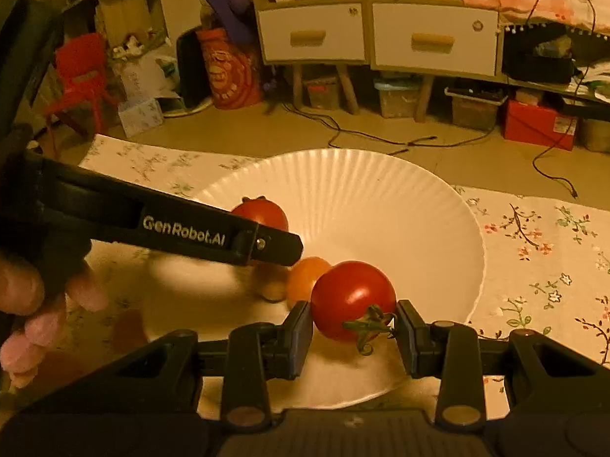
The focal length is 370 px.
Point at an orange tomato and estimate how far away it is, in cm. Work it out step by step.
Position in the image: (302, 277)
Endpoints: (287, 305), (318, 257)
Size in pixels = sqrt((318 - 287)^2 + (305 - 257)^2) = 57 px
Physical size ≈ 3.4 cm
Distance from the camera = focal length * physical size / size in pixels = 370 * 3.4 / 57 = 22.1 cm
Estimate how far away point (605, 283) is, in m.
0.21
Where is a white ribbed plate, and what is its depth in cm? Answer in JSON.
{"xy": [376, 209], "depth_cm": 26.0}
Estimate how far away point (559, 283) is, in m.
0.21
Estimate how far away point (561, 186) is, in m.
0.83
